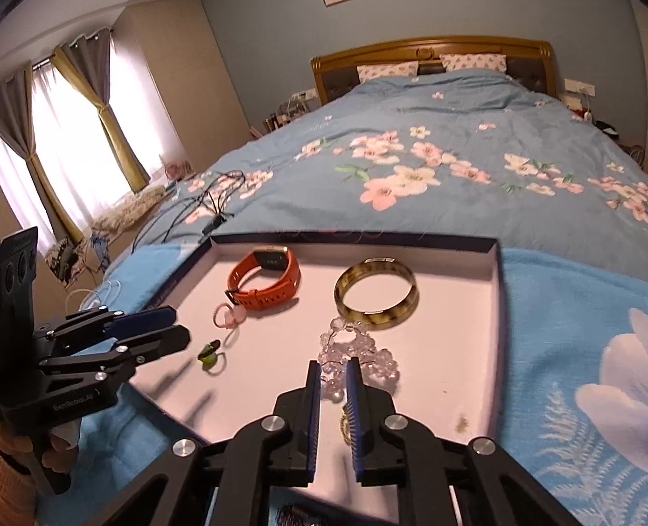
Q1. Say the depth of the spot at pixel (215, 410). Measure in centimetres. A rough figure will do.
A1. 17 centimetres.

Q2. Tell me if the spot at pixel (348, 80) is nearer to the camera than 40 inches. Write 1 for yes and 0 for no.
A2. 0

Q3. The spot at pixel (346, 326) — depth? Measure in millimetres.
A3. 188 millimetres.

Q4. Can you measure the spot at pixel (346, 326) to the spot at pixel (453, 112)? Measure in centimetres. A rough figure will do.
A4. 112 centimetres.

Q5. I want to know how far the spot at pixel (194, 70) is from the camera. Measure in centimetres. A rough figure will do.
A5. 201 centimetres.

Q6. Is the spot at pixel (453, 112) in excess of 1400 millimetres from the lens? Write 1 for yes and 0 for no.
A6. 0

